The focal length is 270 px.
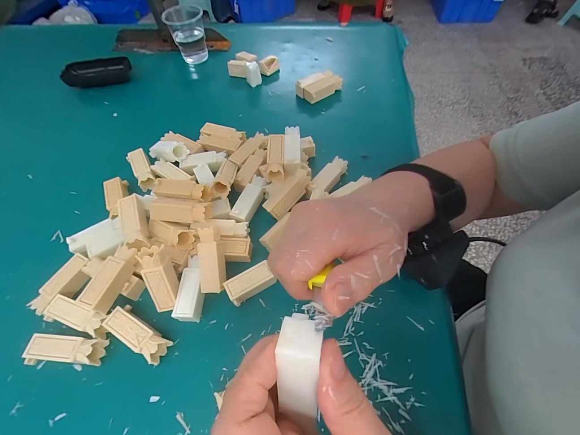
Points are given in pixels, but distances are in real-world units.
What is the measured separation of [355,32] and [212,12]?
171.0cm

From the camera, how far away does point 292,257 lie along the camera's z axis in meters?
0.149

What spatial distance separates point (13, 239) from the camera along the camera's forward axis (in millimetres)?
314

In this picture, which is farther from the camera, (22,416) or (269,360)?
(22,416)

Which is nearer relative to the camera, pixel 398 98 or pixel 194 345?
pixel 194 345

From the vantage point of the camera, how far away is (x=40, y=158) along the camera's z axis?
39.2 cm

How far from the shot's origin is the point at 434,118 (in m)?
1.392

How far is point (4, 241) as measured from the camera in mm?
313

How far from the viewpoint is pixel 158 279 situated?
23.8 centimetres

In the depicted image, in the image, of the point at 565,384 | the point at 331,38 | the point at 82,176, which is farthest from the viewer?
the point at 331,38

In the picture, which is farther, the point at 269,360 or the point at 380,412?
the point at 380,412

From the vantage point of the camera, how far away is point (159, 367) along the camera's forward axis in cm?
23.5

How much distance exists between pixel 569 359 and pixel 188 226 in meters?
0.317

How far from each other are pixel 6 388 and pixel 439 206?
0.408 m

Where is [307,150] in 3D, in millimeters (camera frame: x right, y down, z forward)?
(23, -89, 348)

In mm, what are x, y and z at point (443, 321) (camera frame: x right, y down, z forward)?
(139, 95, 241)

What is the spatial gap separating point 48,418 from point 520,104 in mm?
1982

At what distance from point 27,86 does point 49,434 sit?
547mm

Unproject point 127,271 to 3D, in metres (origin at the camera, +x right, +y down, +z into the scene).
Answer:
(-0.157, 0.052, 0.256)

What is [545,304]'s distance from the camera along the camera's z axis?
0.646ft

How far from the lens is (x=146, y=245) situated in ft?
0.888

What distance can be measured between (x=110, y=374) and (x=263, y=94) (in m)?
0.411

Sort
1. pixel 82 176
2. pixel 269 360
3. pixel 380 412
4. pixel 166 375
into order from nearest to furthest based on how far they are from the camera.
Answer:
pixel 269 360 → pixel 380 412 → pixel 166 375 → pixel 82 176
